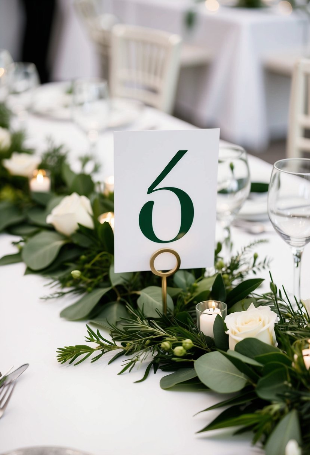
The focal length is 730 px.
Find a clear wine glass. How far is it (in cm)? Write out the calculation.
Location: (231, 185)
Opposite edges: (229, 249), (235, 146)
Apparent size = sqrt((235 - 229)^2 + (249 - 146)^2) = 103 px
Actual size ≈ 15.4 cm
Depth = focal length * actual size / apparent size = 730 * 15.4 / 103 = 109.1 cm
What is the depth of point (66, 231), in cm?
114.0
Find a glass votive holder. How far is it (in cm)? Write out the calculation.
Location: (209, 315)
Opposite edges: (200, 331), (217, 300)
Apparent size = sqrt((217 - 200)^2 + (331 - 300)^2) = 35 px
Actual size ≈ 4.3 cm
Depth = focal length * actual size / apparent size = 730 * 4.3 / 35 = 89.7 cm
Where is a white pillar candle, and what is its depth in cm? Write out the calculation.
Location: (208, 320)
Opposite edges: (205, 334), (213, 303)
Apparent size = sqrt((213 - 205)^2 + (334 - 303)^2) = 32 px
Actual size ≈ 3.9 cm
Depth = focal length * actual size / apparent size = 730 * 3.9 / 32 = 89.0 cm
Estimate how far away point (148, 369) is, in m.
0.884
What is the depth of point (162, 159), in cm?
92.4
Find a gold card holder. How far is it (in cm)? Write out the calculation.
Location: (164, 273)
Opposite edges: (163, 313), (165, 248)
Apparent size = sqrt((165 - 163)^2 + (313 - 248)^2) = 65 px
Actual size ≈ 8.5 cm
Depth = focal length * actual size / apparent size = 730 * 8.5 / 65 = 95.5 cm
